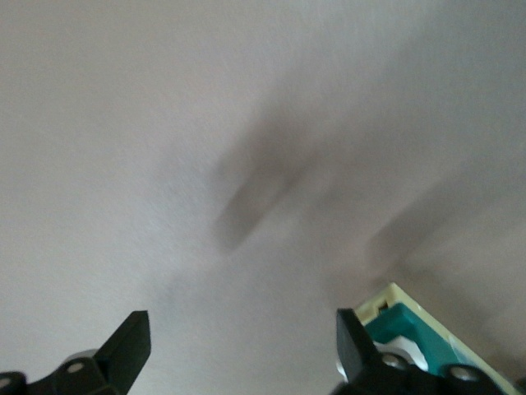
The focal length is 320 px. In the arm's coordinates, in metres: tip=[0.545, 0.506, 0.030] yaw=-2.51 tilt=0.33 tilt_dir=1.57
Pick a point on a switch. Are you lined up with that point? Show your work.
Switch: pixel (403, 325)
Going straight down, the gripper lands at: (256, 278)
Error right in the picture ≈ 0.081 m
Error up in the picture ≈ -0.002 m
Picture right, in the arm's axes = (cos(yaw), sin(yaw)) = (cos(-2.51), sin(-2.51)) = (-0.807, -0.590)
Picture up, in the arm's axes = (-sin(yaw), cos(yaw)) = (0.590, -0.807)
Move = error right · picture right + error up · picture up = 0.081 · (-0.807, -0.590) + (-0.002) · (0.590, -0.807) = (-0.067, -0.046) m
New position = tip + move = (0.545, 0.506) + (-0.067, -0.046) = (0.478, 0.460) m
Distance to move = √((-0.067)² + (-0.046)²) = 0.081 m
Lined up (within 0.02 m)? 0.081 ≥ 0.02, so no
